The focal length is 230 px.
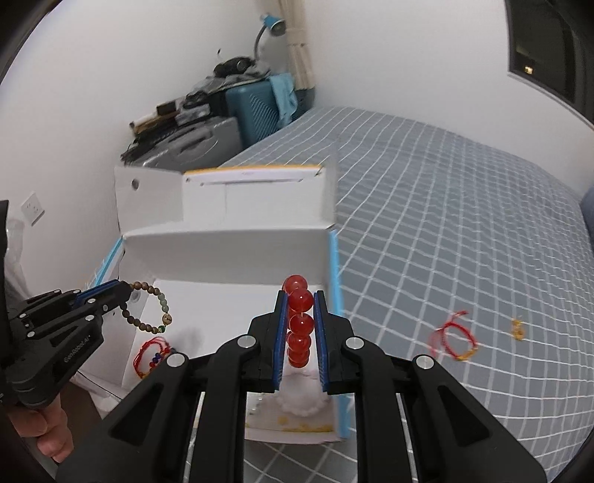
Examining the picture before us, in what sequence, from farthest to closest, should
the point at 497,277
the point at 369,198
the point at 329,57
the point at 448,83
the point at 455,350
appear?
the point at 329,57 → the point at 448,83 → the point at 369,198 → the point at 497,277 → the point at 455,350

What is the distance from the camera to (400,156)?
71.3 centimetres

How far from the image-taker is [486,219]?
463 mm

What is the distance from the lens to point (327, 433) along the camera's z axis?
200 millimetres

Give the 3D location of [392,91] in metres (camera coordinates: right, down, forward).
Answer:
(0.418, -0.697, 0.837)

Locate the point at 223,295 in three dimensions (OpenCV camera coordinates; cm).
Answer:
(-12.8, 8.6, 34.8)

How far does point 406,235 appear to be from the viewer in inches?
17.17

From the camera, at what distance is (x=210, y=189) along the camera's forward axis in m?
0.49

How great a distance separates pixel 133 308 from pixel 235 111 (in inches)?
32.05

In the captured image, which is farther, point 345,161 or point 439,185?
point 345,161

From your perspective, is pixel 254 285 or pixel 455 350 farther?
pixel 254 285

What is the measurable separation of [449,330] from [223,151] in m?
0.88

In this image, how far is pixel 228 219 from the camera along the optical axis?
0.50 m

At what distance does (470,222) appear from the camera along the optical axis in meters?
0.46

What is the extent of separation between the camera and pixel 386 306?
0.32 meters

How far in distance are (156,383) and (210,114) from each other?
0.96 m

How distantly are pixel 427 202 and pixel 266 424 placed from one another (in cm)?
58.3

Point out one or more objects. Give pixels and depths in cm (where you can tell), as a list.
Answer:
- red bead bracelet [299,327]
- open white box [230,238]: 28.8 cm
- red string bracelet [453,336]
- small yellow trinket [517,329]
- bed [446,223]: 46.1 cm
